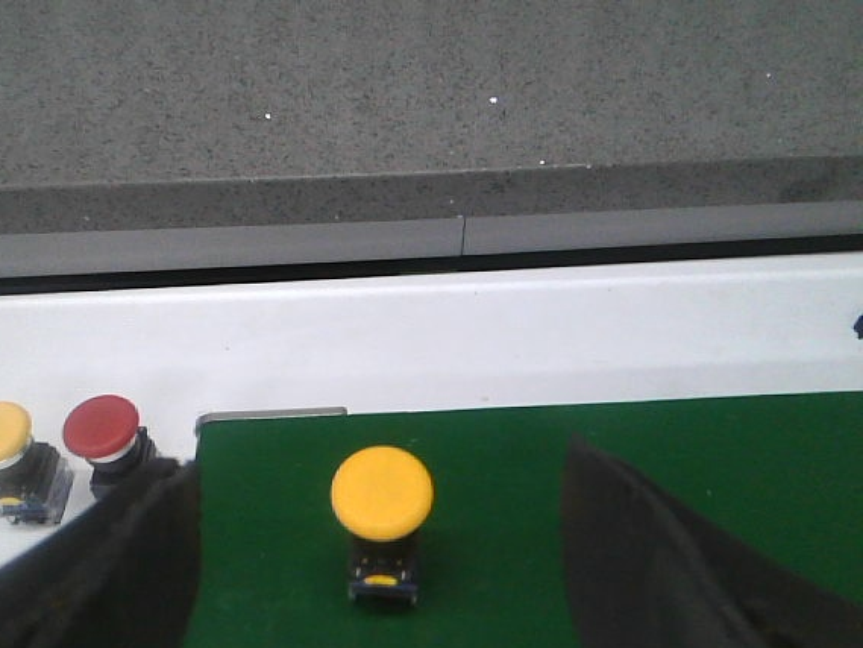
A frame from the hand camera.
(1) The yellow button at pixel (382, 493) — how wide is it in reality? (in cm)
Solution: 4.0
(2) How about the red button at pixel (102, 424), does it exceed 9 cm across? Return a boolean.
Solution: False
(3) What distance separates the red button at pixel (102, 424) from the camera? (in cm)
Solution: 38.5
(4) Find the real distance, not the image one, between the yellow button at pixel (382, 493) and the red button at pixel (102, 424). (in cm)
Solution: 17.3
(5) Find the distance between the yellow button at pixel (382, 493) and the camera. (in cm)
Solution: 29.0
